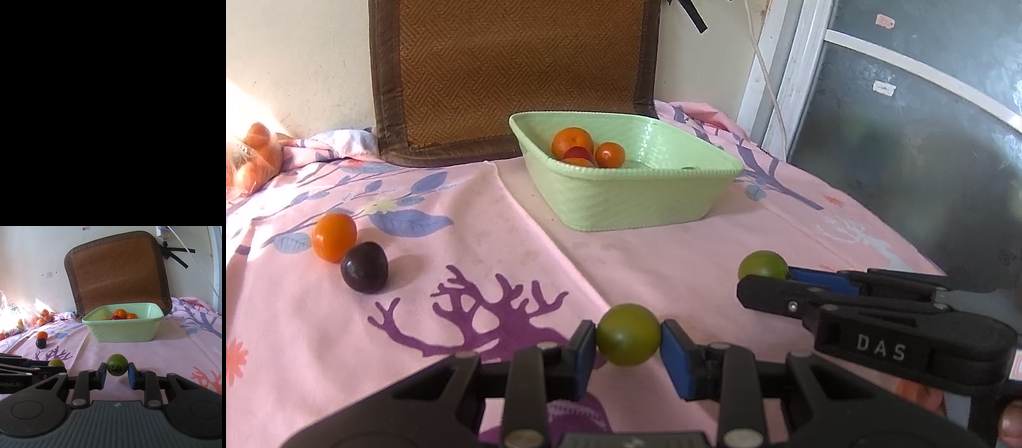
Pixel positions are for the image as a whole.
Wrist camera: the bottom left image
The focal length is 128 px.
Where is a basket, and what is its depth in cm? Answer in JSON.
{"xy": [124, 331], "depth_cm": 24.7}
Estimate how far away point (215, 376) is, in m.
0.141
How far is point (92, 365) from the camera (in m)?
0.206
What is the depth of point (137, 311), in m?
0.378
